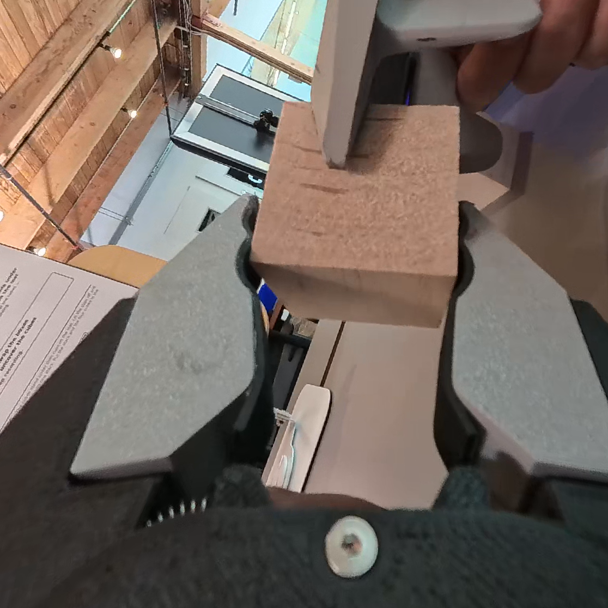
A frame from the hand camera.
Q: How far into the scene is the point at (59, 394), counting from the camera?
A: Roughly 80 mm.
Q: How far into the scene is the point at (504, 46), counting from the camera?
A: Roughly 144 mm.
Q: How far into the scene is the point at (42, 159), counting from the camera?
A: Roughly 5073 mm.
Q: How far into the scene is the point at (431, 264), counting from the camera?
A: Roughly 98 mm.
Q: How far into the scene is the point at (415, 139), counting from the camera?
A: Roughly 105 mm.
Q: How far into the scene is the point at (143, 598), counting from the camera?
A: Roughly 53 mm.
